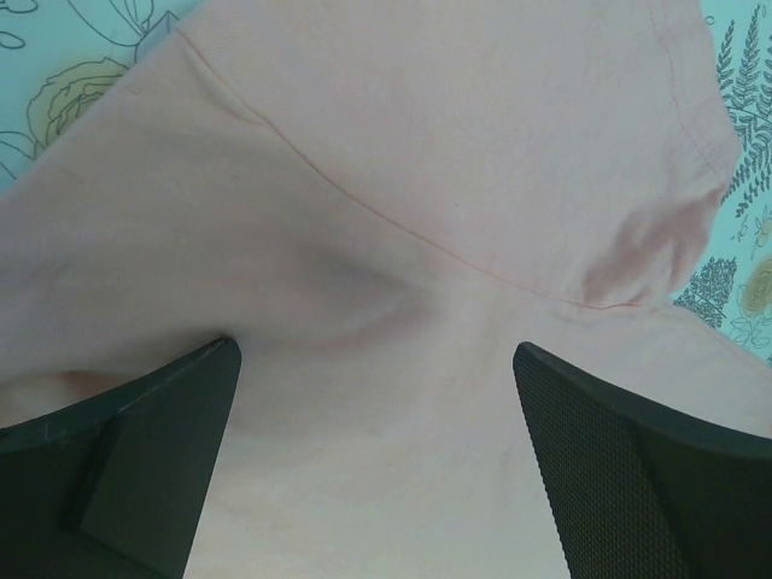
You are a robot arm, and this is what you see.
Operator: How long is a straight line from the fingertips to the dusty pink t-shirt near (392, 192)?
Robot: 54 millimetres, roughly.
